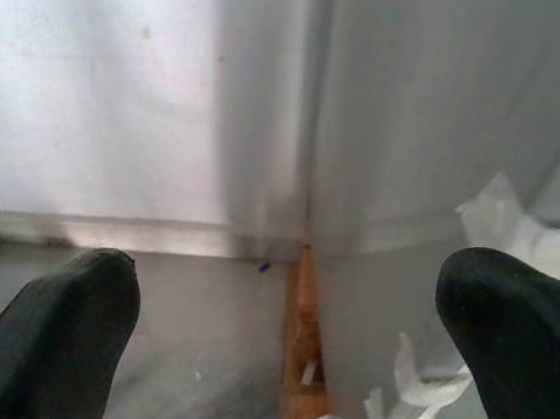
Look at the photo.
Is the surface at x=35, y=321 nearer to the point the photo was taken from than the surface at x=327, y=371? yes
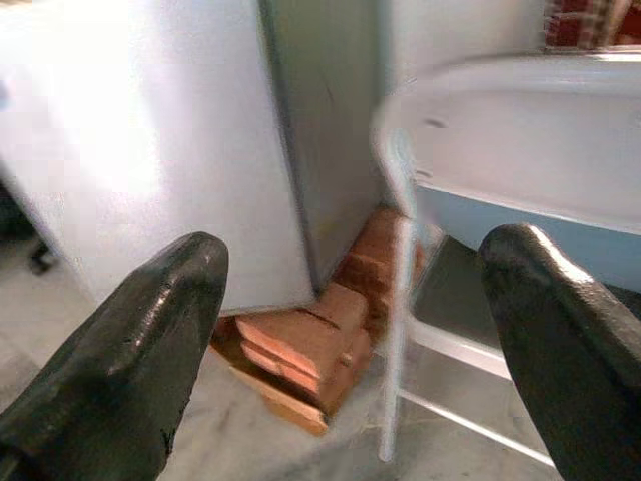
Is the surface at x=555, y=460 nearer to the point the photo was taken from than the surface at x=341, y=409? yes
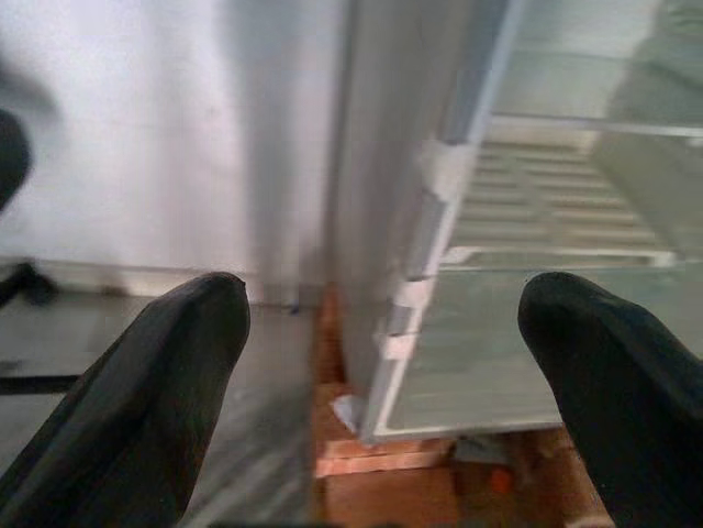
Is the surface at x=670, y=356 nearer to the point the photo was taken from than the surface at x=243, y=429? yes
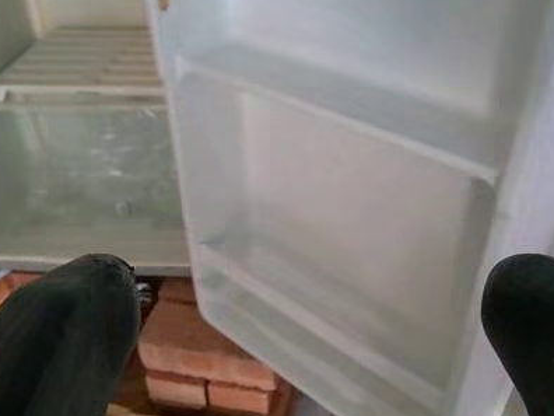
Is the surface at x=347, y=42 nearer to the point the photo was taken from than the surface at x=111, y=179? yes
